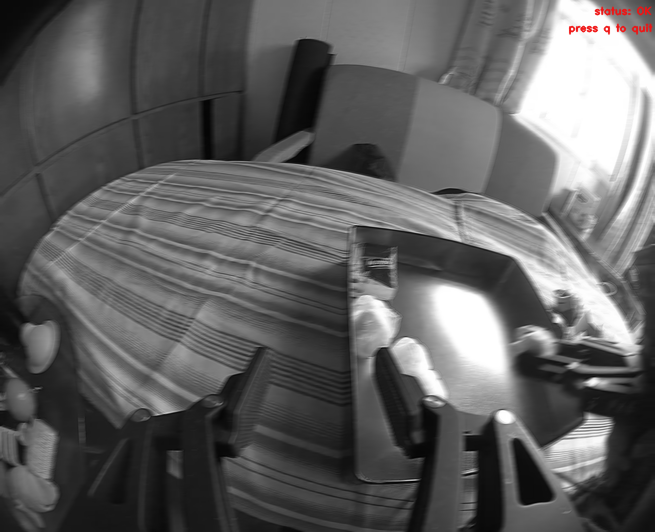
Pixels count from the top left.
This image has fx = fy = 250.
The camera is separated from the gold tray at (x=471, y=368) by nine inches.
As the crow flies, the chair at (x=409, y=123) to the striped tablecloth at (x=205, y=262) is thirty-six inches.
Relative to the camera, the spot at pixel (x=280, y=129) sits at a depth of thirty-nine inches.
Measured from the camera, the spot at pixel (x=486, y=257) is twelve inches away.
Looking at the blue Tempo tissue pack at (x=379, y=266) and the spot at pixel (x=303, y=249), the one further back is the spot at pixel (x=303, y=249).
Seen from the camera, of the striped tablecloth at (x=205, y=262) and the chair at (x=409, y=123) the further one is the chair.
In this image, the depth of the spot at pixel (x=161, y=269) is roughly eleven inches.
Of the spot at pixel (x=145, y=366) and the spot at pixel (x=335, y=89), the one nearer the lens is the spot at pixel (x=145, y=366).
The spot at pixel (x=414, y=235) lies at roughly twelve inches from the camera.
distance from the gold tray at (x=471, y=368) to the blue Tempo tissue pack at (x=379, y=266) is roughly six inches
